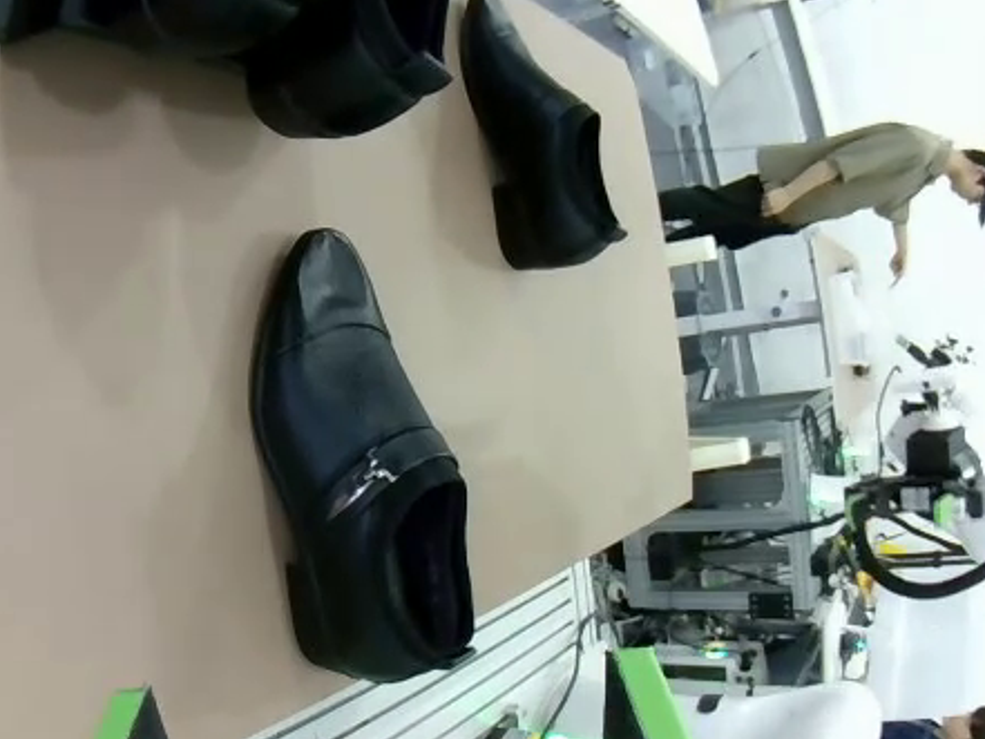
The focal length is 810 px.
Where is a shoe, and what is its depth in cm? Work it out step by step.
Position in the image: (362, 469)
Opposite edges: (313, 231), (404, 677)
Span in pixels = √((404 − 313)² + (677 − 231)²) = 455 px
True span ≈ 26.8 cm
Distance from the camera = focal length × true span ÷ span in pixels = 810 × 26.8 ÷ 455 = 47.7 cm
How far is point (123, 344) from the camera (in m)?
0.41
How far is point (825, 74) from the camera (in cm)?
327.4
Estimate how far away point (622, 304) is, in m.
0.88
